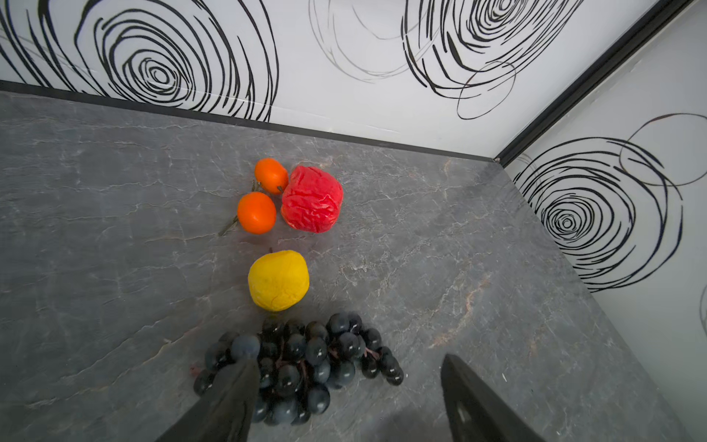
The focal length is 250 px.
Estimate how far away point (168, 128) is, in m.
0.31
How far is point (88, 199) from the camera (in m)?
0.23
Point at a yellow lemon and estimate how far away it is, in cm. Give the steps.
Position in the image: (278, 275)
Edges: (249, 287), (308, 275)
Size in pixels = sqrt((308 - 249)**2 + (287 - 275)**2) = 60 px
True size ~ 5.2 cm
Distance from the camera = focal length * true size / size in pixels = 250 * 5.2 / 60 = 21.7 cm
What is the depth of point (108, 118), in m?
0.29
